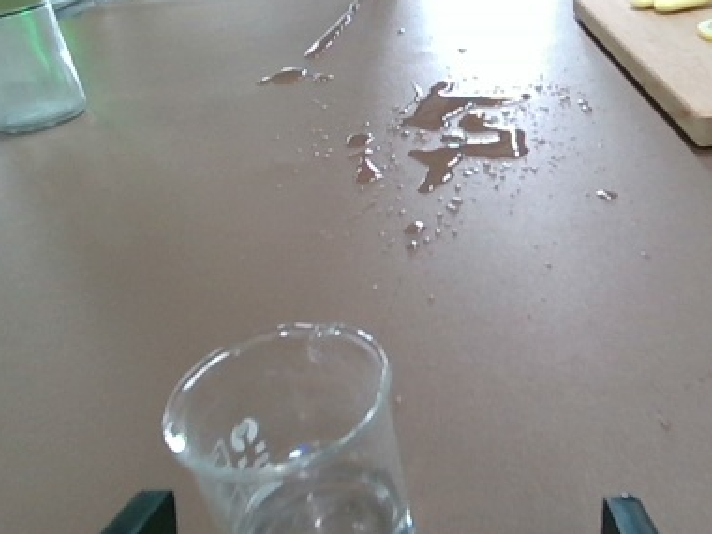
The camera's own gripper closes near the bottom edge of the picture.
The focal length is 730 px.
Question: Robot: what's my move to the cup located at (x=278, y=422) in my own frame, on all axes?
Answer: left 3.3 centimetres, then up 0.9 centimetres, then forward 3.1 centimetres

